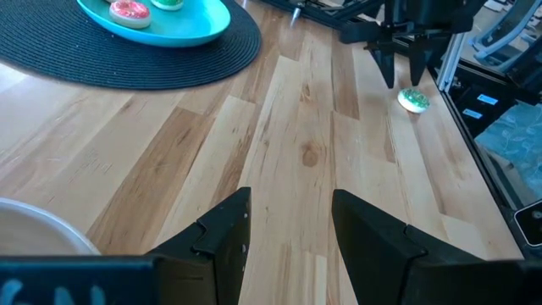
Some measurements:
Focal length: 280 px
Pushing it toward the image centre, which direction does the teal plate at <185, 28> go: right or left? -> right
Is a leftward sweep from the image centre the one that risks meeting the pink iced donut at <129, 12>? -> yes
